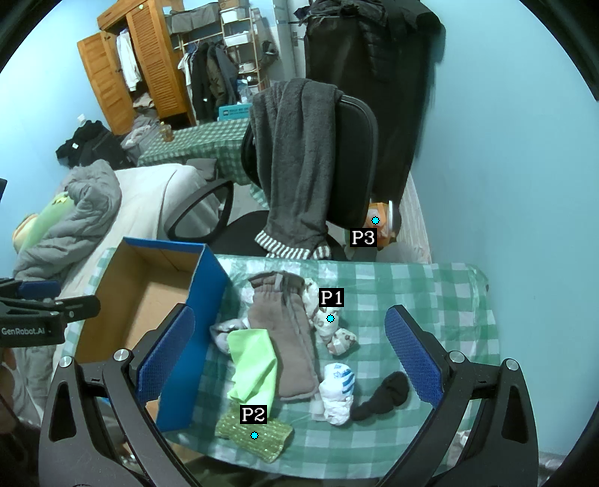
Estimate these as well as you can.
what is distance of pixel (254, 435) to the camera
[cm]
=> 25.3
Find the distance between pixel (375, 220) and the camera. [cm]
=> 92.5
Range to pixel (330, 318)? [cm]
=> 32.7
